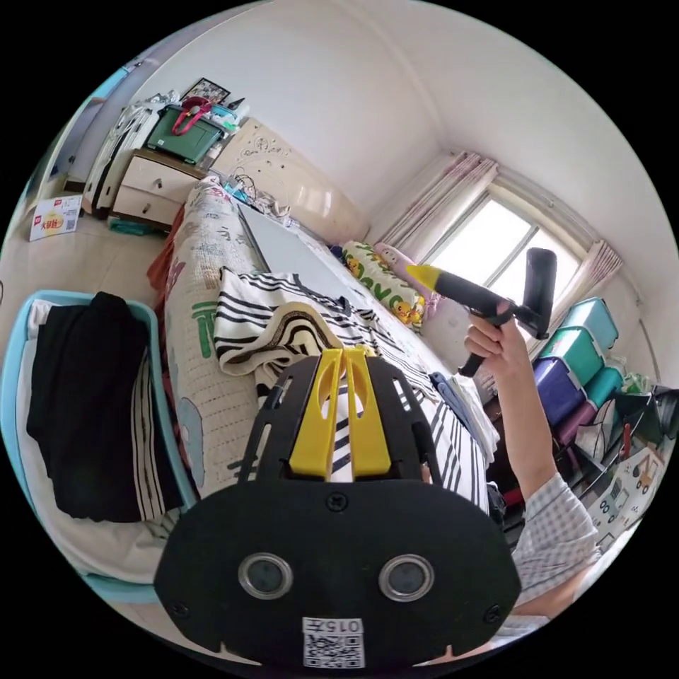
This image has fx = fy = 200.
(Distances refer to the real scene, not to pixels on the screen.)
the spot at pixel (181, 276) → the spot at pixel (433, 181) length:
11 ft
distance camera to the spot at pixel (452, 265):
8 ft
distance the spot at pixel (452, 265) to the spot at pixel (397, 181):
5 ft
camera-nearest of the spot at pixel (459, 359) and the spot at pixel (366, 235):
The spot at pixel (459, 359)
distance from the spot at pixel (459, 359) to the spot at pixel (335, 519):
8 ft
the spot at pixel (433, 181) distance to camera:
7 ft
